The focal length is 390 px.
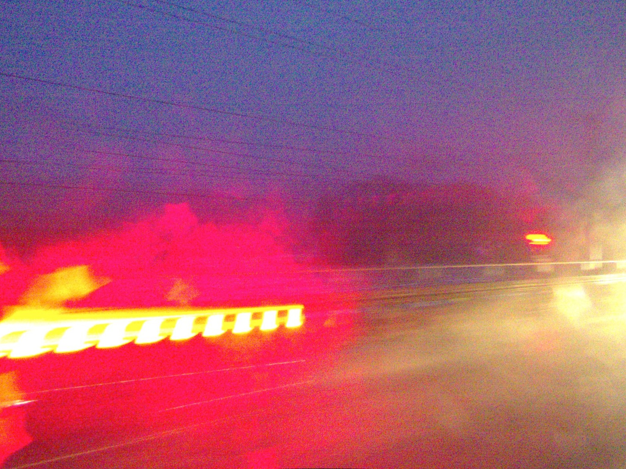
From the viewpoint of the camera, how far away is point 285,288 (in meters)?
2.55

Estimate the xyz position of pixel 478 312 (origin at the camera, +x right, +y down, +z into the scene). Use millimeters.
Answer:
(3600, 1638, 8262)

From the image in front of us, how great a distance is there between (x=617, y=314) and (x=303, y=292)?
847cm

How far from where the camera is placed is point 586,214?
14.2 meters

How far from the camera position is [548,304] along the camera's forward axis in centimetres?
895

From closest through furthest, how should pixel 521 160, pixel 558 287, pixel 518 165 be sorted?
1. pixel 558 287
2. pixel 521 160
3. pixel 518 165

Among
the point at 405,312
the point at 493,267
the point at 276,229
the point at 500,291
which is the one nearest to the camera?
the point at 276,229

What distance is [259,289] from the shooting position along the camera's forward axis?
2.46 m

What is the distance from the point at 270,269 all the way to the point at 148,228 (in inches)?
30.6

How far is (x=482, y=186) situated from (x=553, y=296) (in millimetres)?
8797

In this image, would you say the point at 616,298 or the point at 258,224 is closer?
the point at 258,224

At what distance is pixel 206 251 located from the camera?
7.72 feet

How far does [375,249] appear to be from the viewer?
77.8 metres

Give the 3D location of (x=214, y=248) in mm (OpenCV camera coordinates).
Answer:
(-604, 84, 2389)

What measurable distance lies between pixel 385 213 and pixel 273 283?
73.5 feet

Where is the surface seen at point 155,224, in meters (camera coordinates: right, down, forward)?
(-0.93, -0.06, 2.31)

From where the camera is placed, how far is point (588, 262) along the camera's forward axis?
14.1 meters

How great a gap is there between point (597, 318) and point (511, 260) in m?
3.67

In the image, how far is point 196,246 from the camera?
7.50 ft

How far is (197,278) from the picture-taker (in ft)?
7.02

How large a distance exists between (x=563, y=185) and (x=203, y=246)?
56.9 feet

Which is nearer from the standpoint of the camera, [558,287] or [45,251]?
[45,251]

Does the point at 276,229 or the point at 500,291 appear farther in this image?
the point at 500,291
